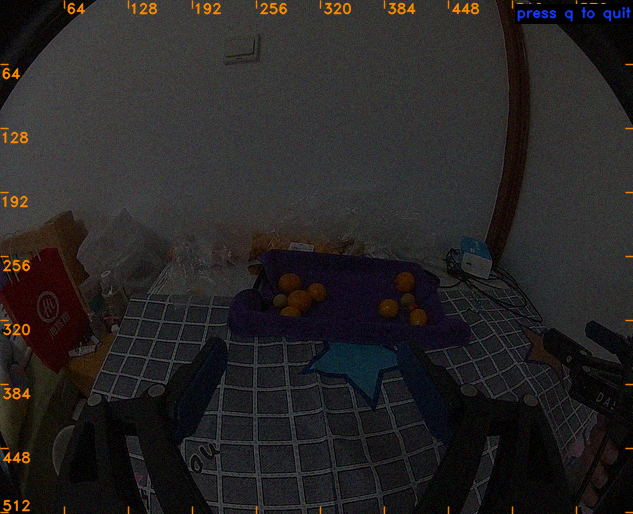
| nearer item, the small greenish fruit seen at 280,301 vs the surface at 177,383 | The surface at 177,383 |
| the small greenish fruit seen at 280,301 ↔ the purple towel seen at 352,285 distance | 0.155 m |
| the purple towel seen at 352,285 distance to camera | 0.476 m |
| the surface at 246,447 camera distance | 0.205 m |
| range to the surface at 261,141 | 0.511 m |
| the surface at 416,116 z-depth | 0.483 m |
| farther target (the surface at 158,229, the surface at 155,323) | The surface at 158,229 |
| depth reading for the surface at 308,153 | 0.535 m |
